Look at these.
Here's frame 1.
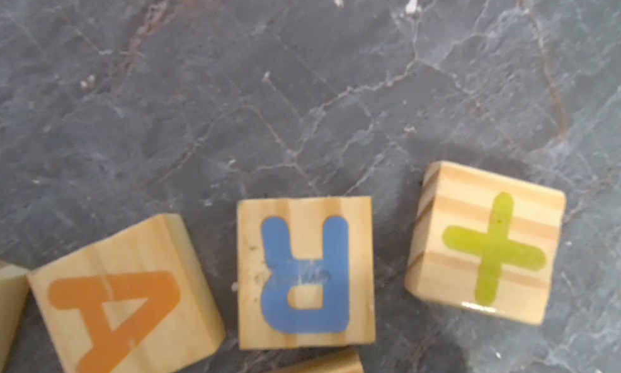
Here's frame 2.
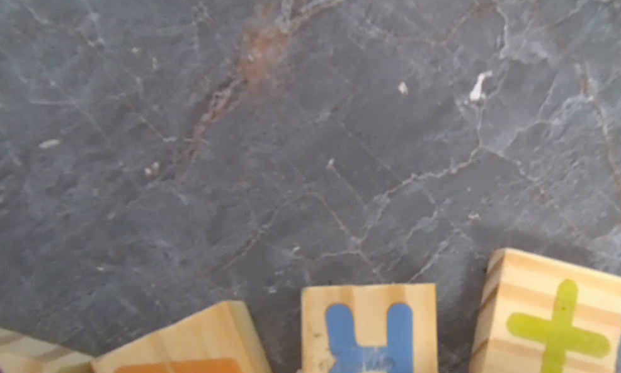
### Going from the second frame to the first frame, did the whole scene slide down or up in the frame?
Up.

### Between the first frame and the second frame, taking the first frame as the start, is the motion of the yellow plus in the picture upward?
No.

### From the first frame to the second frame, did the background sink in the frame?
Yes.

